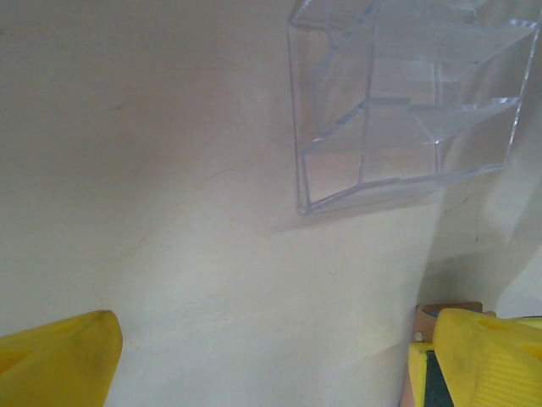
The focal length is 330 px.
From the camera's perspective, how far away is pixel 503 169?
252 millimetres

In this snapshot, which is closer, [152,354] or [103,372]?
[103,372]

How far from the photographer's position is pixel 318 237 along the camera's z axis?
0.600 ft

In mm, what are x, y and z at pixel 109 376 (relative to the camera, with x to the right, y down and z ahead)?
(-44, 47, 89)

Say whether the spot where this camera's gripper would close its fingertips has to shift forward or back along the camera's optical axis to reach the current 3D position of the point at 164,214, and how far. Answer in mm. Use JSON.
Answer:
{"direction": "forward", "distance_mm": 51}

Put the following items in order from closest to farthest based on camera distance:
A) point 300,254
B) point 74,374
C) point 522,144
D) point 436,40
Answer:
point 74,374, point 300,254, point 436,40, point 522,144

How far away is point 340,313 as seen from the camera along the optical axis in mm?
196

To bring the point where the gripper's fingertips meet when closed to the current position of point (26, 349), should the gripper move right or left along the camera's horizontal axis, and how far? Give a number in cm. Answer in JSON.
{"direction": "left", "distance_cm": 5.4}

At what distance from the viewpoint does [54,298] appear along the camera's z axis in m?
0.130

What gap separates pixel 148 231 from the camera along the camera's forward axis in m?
0.143

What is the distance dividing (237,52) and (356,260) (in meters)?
0.130

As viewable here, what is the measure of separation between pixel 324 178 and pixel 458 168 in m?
0.112

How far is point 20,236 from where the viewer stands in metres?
0.122

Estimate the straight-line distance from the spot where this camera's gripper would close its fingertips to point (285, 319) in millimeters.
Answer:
91

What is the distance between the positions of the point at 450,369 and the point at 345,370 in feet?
0.429

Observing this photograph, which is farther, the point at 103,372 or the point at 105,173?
the point at 105,173

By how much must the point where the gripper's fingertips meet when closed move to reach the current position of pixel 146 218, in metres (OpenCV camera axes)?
(-0.055, -0.028, 0.048)

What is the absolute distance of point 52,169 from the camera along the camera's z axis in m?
0.124

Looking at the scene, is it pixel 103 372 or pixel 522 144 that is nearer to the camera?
pixel 103 372

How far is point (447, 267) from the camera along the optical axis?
0.774 ft

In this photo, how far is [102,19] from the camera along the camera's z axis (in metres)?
0.126

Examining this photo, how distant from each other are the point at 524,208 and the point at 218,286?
261 millimetres

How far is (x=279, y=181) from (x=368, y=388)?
5.99 inches

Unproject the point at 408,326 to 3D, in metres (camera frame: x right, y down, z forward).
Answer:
(0.093, 0.084, 0.225)

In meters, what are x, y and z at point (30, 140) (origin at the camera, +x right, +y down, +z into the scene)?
(-0.088, -0.023, 0.120)

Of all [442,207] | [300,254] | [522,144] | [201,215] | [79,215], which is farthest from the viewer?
[522,144]

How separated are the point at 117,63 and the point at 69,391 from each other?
11.3cm
